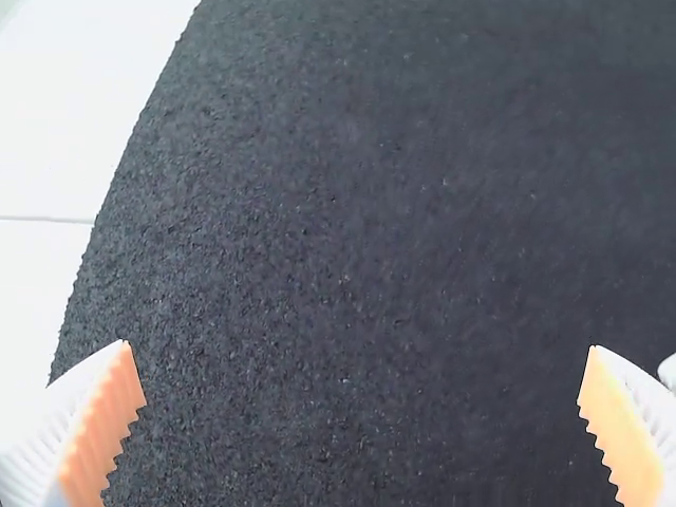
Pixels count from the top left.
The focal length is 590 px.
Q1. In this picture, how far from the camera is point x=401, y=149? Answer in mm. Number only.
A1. 268

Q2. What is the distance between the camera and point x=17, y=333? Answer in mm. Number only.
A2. 249

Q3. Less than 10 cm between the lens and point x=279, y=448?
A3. no

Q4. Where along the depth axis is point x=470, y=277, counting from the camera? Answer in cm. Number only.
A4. 23.4

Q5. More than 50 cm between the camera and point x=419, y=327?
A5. no

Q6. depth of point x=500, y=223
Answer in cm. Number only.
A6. 24.6

